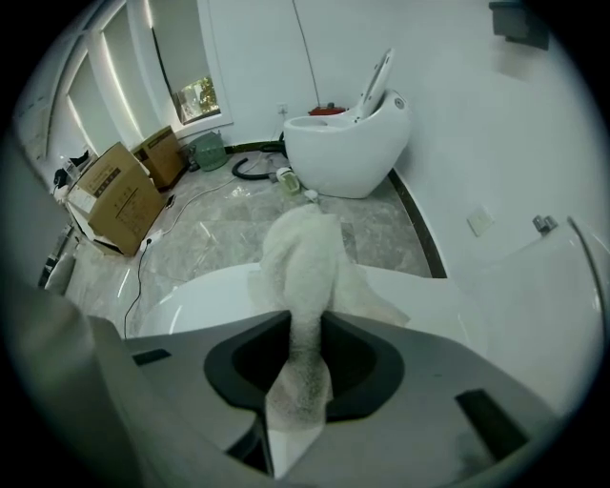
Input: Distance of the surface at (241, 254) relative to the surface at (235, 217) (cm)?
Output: My estimate is 28.0 centimeters.
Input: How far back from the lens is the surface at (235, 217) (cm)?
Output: 85.0 centimeters or so.
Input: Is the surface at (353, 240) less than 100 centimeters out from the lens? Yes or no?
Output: Yes.
